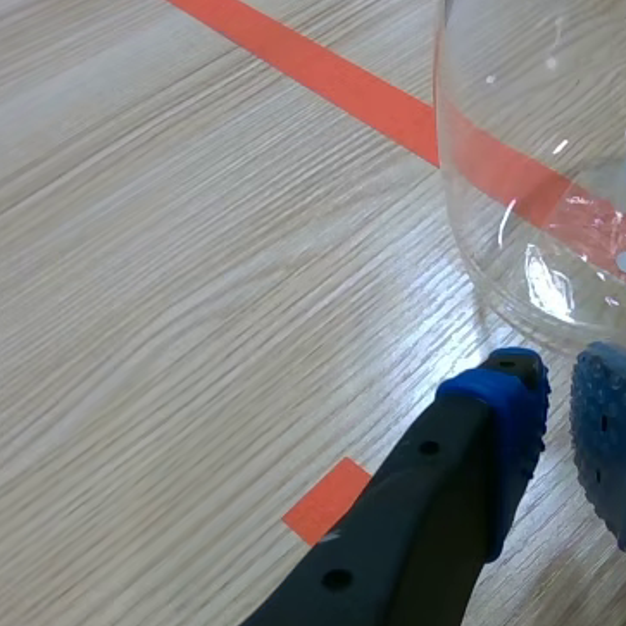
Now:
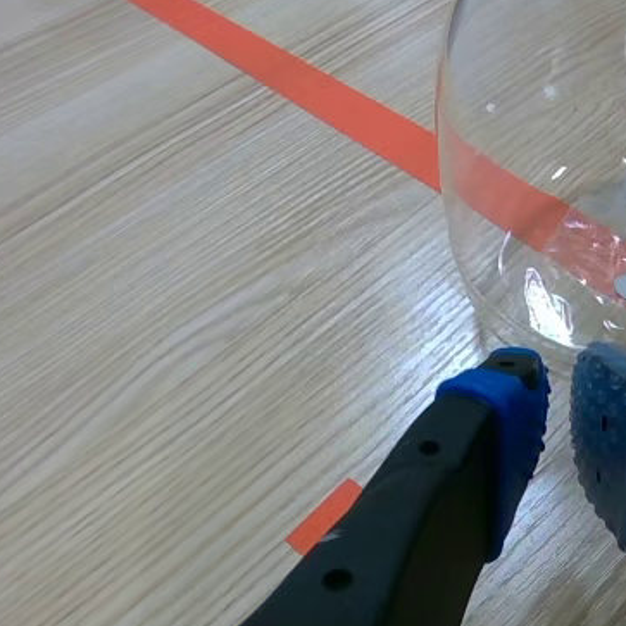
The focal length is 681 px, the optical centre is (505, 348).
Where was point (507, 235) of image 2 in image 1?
[507, 210]
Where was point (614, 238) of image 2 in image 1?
[616, 214]
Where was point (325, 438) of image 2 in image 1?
[322, 417]
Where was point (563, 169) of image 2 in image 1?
[564, 143]
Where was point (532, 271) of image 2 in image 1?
[532, 248]
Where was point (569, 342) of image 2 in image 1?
[571, 318]
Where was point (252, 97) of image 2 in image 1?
[247, 70]
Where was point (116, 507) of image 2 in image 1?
[111, 486]
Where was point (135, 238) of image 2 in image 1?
[128, 214]
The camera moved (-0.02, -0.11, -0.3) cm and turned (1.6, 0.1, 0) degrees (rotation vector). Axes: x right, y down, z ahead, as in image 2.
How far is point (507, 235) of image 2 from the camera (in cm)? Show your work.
In image 1: (507, 210)
Lens distortion: small
With the camera's turn undone = (507, 210) rotated by (-1.6, -0.1, 0) degrees = (506, 230)
Parallax in y = 230 - 235 = -5 px, too small to triangulate
Depth ~ 19.9 cm
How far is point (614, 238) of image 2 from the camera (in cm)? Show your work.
In image 1: (616, 214)
Lens distortion: small
With the camera's turn undone = (616, 214) rotated by (-1.6, -0.1, 0) degrees = (614, 234)
Parallax in y = 234 - 238 = -4 px, too small to triangulate
Depth ~ 19.4 cm
